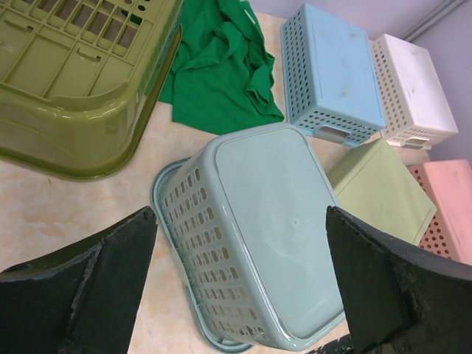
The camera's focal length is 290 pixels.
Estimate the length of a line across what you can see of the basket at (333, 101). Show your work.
True size ≈ 21.0 cm
Edges: (284, 79), (374, 71)
Apparent size = √((374 - 284)² + (79 - 71)²) = 90 px
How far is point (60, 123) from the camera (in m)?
0.273
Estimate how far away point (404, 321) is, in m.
0.076
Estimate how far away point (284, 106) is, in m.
0.608
